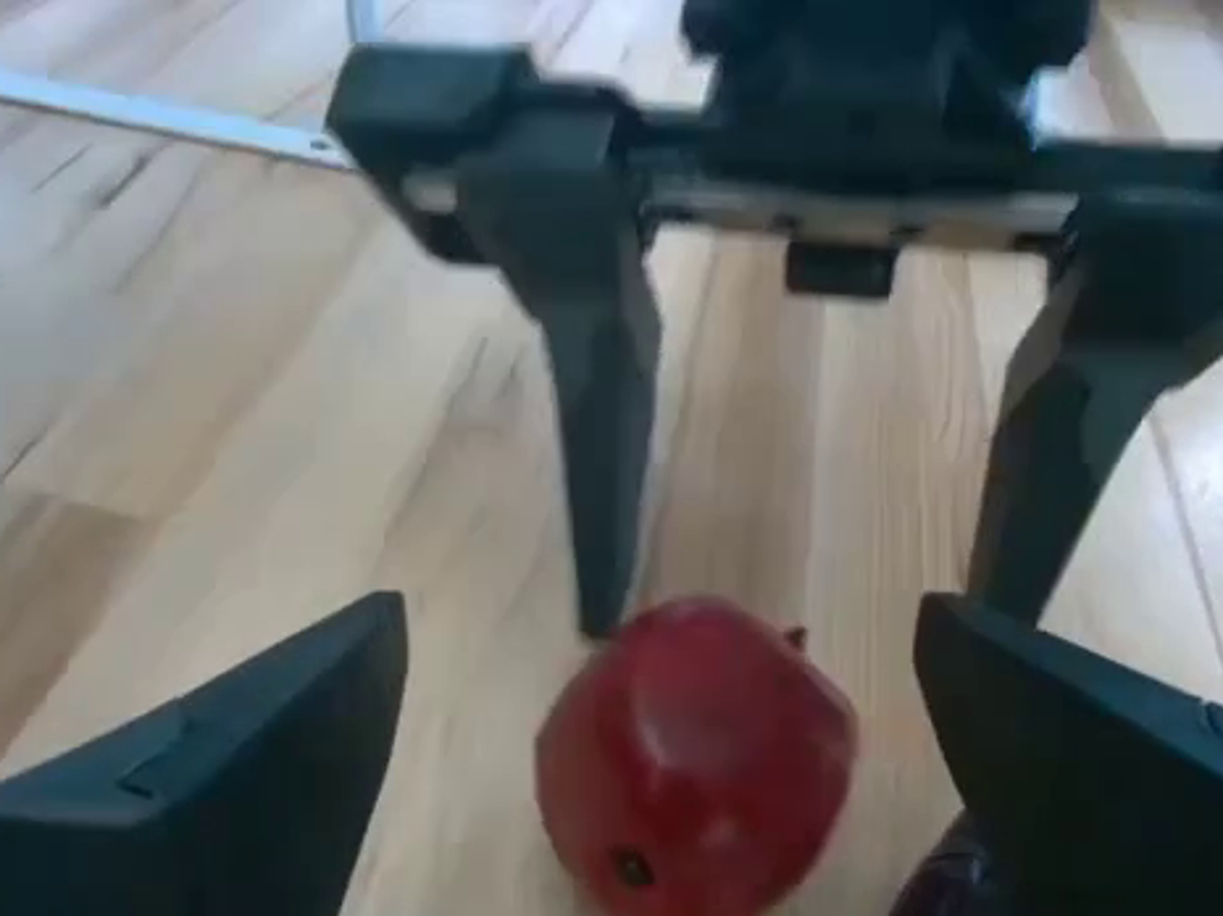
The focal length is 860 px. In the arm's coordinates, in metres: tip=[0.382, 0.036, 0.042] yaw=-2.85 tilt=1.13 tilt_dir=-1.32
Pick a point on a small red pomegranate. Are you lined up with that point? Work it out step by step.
Small red pomegranate: at (695, 740)
Spot straight below the gripper: (671, 662)
Offset right in the picture: about 0.003 m
Offset up in the picture: about -0.010 m
Picture right, in the arm's axes = (cos(yaw), sin(yaw)) = (cos(-2.85), sin(-2.85)) = (-0.958, -0.287)
Picture up, in the arm's axes = (-sin(yaw), cos(yaw)) = (0.287, -0.958)
Move = offset right * picture right + offset up * picture up = 0.003 * (-0.958, -0.287) + (-0.010) * (0.287, -0.958) = (-0.006, 0.009) m
New position = tip + move = (0.382, 0.036) + (-0.006, 0.009) = (0.376, 0.045) m
Distance to move = sqrt((-0.006)^2 + 0.009^2) = 0.011 m
Lined up (within 0.02 m)? 0.011 < 0.02, so yes
